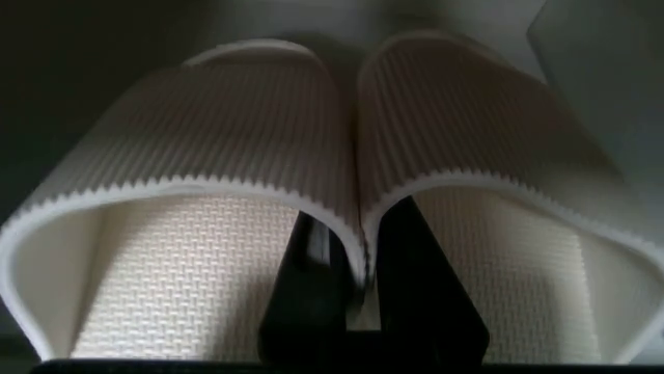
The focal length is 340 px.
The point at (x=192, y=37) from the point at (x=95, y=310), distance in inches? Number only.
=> 8.2
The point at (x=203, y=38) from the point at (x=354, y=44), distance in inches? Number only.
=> 4.7
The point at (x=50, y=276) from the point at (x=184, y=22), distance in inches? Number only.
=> 8.0
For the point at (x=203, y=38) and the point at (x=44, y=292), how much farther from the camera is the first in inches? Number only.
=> 5.1
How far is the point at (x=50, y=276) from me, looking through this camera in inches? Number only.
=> 5.5
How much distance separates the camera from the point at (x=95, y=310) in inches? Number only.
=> 5.6
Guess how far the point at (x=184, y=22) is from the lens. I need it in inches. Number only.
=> 10.2
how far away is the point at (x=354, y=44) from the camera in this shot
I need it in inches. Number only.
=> 10.5
